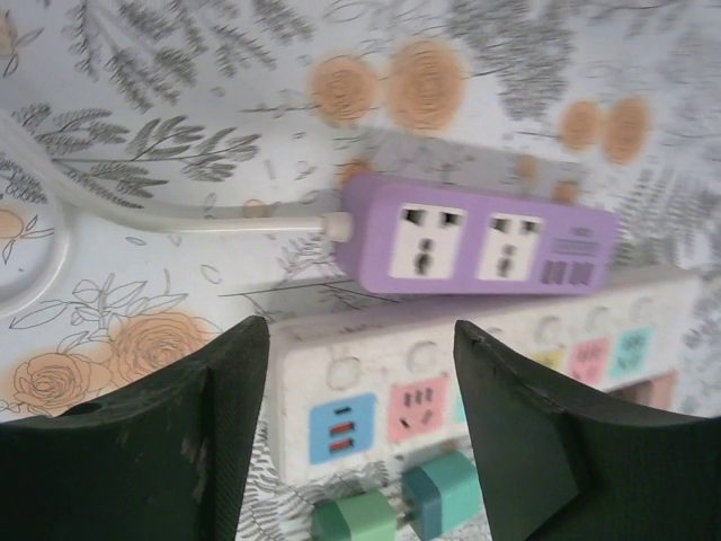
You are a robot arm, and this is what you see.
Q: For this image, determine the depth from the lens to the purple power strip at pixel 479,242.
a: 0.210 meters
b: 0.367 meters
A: a
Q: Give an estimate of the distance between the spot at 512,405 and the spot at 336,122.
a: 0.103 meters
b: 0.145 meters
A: b
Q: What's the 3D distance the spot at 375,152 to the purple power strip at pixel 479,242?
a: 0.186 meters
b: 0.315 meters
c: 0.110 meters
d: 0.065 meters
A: d
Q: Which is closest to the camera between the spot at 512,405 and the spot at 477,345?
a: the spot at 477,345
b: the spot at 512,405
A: b
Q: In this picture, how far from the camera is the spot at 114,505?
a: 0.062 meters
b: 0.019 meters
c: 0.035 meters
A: a
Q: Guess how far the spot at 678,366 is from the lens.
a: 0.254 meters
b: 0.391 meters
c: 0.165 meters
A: b
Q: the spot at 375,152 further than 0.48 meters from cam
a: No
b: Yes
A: a
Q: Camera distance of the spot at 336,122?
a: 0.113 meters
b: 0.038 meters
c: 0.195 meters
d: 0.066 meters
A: c
